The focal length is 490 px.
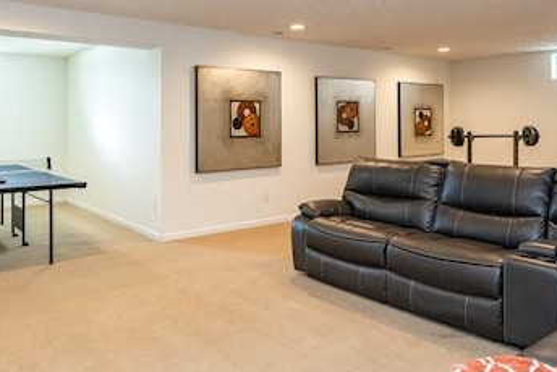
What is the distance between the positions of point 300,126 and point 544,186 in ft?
12.1

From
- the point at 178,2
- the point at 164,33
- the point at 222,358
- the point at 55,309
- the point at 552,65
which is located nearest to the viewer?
the point at 222,358

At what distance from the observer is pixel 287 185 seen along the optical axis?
6555mm

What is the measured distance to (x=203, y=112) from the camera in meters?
5.58

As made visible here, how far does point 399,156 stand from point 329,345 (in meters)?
5.40

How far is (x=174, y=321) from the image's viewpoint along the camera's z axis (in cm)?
336

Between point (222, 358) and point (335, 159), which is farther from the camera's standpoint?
point (335, 159)

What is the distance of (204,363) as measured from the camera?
279cm

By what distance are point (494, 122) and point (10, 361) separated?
26.2ft

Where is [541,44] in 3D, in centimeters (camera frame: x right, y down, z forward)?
(379, -205, 687)

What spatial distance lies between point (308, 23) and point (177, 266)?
9.50ft

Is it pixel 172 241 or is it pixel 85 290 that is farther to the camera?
pixel 172 241

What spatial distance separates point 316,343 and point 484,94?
701cm

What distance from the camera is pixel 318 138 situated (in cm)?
680

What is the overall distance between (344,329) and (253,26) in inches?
141

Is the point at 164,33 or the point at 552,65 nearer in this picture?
the point at 164,33

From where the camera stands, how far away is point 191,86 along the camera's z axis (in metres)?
5.55

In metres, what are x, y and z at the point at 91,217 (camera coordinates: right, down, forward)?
(-2.59, 0.41, 6.94)

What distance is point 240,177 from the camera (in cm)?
607

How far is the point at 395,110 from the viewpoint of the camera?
7829mm

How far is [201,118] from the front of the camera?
558 centimetres

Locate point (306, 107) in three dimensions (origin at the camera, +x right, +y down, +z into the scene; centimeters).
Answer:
(39, -109, 667)

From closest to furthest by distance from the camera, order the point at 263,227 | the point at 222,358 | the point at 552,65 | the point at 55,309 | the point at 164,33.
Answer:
the point at 222,358 → the point at 55,309 → the point at 164,33 → the point at 263,227 → the point at 552,65
